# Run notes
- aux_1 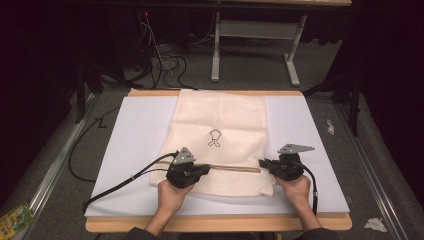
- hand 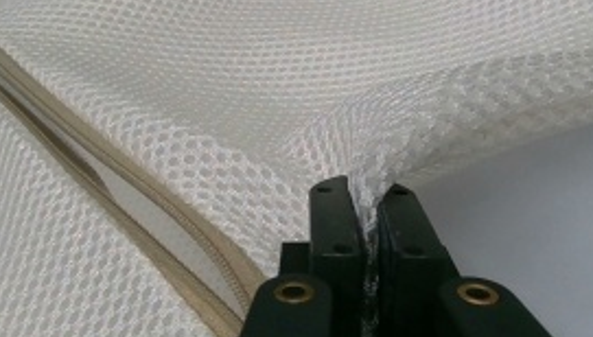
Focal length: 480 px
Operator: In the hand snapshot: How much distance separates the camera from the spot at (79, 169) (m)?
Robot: 0.163 m, roughly.
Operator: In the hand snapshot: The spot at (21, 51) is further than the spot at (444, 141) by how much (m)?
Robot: That's about 0.086 m.
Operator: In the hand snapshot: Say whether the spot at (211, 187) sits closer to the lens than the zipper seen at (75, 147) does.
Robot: yes
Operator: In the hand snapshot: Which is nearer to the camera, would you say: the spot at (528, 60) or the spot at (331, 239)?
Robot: the spot at (331, 239)
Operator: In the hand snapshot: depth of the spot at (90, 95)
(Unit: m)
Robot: It's 0.170 m away.
